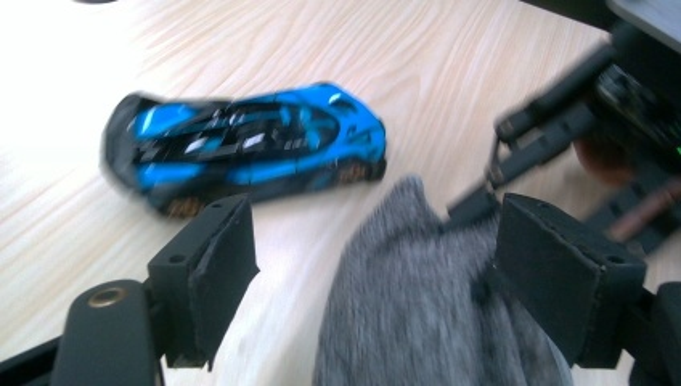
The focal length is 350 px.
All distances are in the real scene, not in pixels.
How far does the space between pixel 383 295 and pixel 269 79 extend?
0.184 metres

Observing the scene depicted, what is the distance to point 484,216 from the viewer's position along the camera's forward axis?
15.7 centimetres

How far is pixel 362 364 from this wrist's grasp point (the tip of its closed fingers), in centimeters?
5.0

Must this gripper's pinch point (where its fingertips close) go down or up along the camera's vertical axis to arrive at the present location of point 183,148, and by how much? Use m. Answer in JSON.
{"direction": "up", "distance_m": 0.029}

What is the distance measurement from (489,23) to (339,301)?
0.322m

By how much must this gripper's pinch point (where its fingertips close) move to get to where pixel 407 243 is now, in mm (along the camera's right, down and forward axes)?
(20, 16, 43)

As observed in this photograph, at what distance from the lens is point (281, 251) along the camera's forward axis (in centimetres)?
18.1

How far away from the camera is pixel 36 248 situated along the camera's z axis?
168 millimetres

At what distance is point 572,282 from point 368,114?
6.46 inches

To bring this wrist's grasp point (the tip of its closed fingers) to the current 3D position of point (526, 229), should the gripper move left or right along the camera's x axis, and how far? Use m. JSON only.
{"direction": "right", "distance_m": 0.034}

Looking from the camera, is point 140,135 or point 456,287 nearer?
point 456,287

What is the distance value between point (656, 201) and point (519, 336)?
0.239 ft

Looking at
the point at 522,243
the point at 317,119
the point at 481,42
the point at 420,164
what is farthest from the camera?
the point at 481,42

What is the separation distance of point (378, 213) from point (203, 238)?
106 mm

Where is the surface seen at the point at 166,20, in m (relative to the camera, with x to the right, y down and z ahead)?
(-0.140, -0.140, 0.279)

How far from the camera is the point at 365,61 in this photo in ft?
0.911

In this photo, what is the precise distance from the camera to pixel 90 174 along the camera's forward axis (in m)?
0.194

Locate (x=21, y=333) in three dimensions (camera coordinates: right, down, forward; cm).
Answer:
(-13.6, 6.0, 14.8)

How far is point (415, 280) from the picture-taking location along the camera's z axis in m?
0.143

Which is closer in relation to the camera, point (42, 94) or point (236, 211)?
point (236, 211)

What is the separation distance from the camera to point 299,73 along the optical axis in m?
0.261

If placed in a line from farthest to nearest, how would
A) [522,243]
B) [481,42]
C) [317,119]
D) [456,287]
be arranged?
1. [481,42]
2. [317,119]
3. [456,287]
4. [522,243]

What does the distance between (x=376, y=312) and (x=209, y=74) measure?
208mm

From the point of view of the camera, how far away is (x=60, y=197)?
0.185m

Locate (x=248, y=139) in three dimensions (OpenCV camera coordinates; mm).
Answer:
(-47, -27, 179)

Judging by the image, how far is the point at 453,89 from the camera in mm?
272

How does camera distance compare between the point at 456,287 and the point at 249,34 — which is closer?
the point at 456,287
